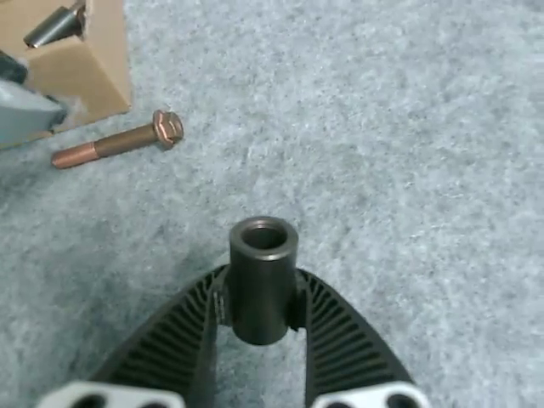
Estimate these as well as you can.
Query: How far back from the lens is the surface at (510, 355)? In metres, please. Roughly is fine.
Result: 0.14
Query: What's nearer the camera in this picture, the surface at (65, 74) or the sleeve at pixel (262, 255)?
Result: sleeve at pixel (262, 255)
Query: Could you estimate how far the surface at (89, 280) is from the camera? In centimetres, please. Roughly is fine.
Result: 18
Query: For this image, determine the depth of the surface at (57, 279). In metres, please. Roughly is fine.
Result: 0.19
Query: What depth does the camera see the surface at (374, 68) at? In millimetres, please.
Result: 216
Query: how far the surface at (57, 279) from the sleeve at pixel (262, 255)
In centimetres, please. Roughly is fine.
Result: 13
